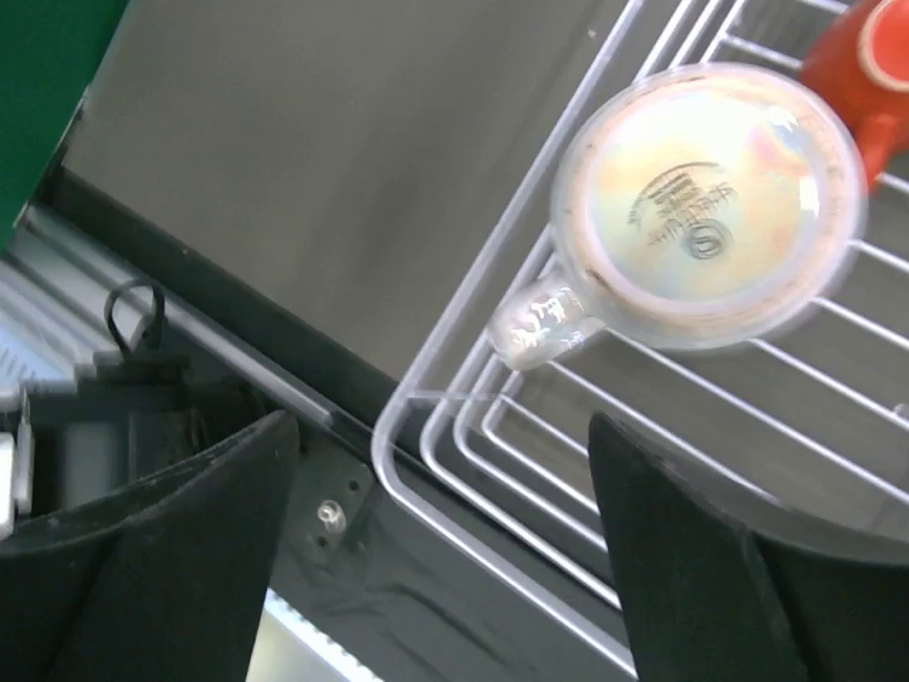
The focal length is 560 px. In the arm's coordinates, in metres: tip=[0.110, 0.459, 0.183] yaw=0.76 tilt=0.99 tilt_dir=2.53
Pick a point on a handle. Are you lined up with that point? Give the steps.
Handle: pixel (544, 323)
Where the gripper would land if it went straight down: (529, 409)
Error right in the picture: about 0.022 m
Error up in the picture: about 0.033 m
Picture right, in the arm's axes = (cos(yaw), sin(yaw)) = (cos(0.76), sin(0.76)) = (0.725, 0.689)
Picture up, in the arm's axes = (-sin(yaw), cos(yaw)) = (-0.689, 0.725)
Move = error right * picture right + error up * picture up = 0.022 * (0.725, 0.689) + 0.033 * (-0.689, 0.725) = (-0.007, 0.039) m
New position = tip + move = (0.110, 0.459) + (-0.007, 0.039) = (0.103, 0.498) m
Length of the move = sqrt((-0.007)^2 + 0.039^2) = 0.040 m
Lined up (within 0.02 m)? 0.040 >= 0.02, so no
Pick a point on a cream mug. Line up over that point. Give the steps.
Cream mug: pixel (708, 212)
Where the gripper would land if it went straight down: (529, 409)
Error right in the picture: about 0.073 m
Error up in the picture: about 0.061 m
Picture right, in the arm's axes = (cos(yaw), sin(yaw)) = (cos(0.76), sin(0.76)) = (0.725, 0.689)
Picture up, in the arm's axes = (-sin(yaw), cos(yaw)) = (-0.689, 0.725)
Move = error right * picture right + error up * picture up = 0.073 * (0.725, 0.689) + 0.061 * (-0.689, 0.725) = (0.011, 0.095) m
New position = tip + move = (0.110, 0.459) + (0.011, 0.095) = (0.121, 0.554) m
Length of the move = sqrt(0.011^2 + 0.095^2) = 0.096 m
Lined up already (within 0.02 m)? 0.096 >= 0.02, so no
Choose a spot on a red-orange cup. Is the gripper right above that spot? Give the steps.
Red-orange cup: pixel (857, 67)
Where the gripper would land if it went straight down: (529, 409)
Error right in the picture: about 0.135 m
Error up in the picture: about 0.131 m
Picture right, in the arm's axes = (cos(yaw), sin(yaw)) = (cos(0.76), sin(0.76)) = (0.725, 0.689)
Picture up, in the arm's axes = (-sin(yaw), cos(yaw)) = (-0.689, 0.725)
Move = error right * picture right + error up * picture up = 0.135 * (0.725, 0.689) + 0.131 * (-0.689, 0.725) = (0.008, 0.188) m
New position = tip + move = (0.110, 0.459) + (0.008, 0.188) = (0.118, 0.647) m
Length of the move = sqrt(0.008^2 + 0.188^2) = 0.188 m
Lined up (within 0.02 m)? 0.188 >= 0.02, so no
